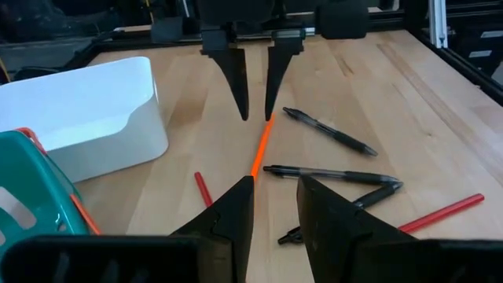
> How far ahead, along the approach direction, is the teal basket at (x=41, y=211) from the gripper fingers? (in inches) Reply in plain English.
Approx. 4.9 inches.
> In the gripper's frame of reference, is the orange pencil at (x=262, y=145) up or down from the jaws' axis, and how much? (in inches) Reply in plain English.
Go 2.2 inches down.
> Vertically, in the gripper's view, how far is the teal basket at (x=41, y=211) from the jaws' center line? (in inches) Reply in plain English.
I'd say 3.9 inches down.
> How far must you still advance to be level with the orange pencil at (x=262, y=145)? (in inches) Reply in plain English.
8.1 inches more.
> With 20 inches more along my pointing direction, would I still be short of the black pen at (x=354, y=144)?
no
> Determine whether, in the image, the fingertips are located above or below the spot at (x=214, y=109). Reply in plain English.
In the image, the fingertips are below the spot at (x=214, y=109).
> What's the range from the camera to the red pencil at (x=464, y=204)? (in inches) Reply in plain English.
Roughly 9.5 inches from the viewpoint.
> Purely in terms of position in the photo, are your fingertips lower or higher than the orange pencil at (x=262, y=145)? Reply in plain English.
In the photo, the fingertips appear lower than the orange pencil at (x=262, y=145).
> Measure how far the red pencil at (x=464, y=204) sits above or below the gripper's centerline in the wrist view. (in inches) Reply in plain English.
Moving 3.2 inches down aligns it.
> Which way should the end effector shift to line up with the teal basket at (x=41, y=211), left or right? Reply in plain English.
That's left.
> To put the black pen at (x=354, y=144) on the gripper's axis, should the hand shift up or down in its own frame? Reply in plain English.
It's down.
